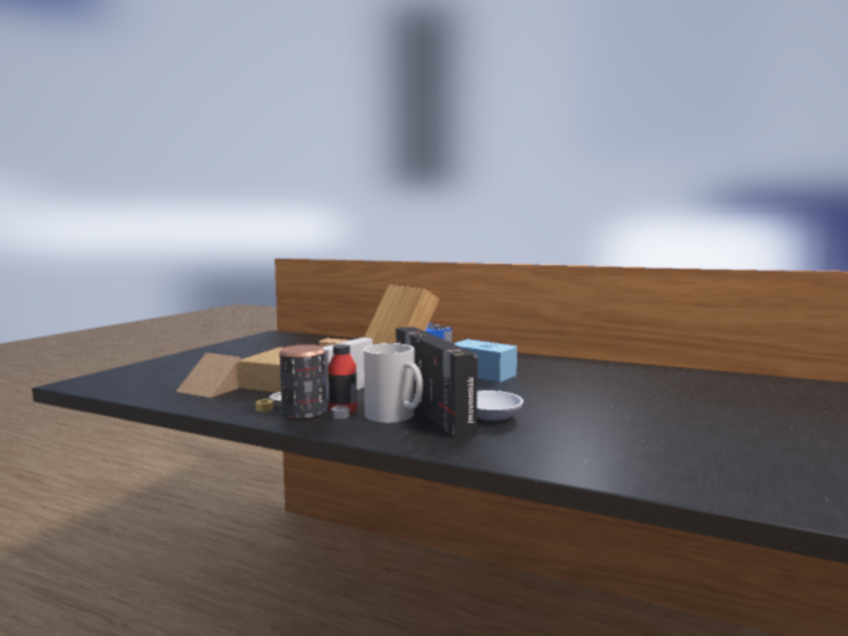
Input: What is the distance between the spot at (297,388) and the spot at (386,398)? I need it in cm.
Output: 14.3
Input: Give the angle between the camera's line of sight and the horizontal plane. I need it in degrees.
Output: 9
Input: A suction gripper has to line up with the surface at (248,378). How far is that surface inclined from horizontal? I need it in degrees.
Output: 90
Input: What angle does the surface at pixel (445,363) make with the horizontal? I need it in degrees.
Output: 90
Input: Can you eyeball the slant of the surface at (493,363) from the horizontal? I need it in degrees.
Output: 90
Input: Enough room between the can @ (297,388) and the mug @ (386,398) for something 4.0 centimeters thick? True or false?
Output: True.
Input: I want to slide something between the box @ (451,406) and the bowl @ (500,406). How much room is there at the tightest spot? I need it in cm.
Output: 1.0
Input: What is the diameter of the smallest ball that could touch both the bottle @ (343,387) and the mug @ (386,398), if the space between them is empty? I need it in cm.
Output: 2.2
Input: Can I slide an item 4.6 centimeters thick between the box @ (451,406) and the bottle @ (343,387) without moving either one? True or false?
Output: True.
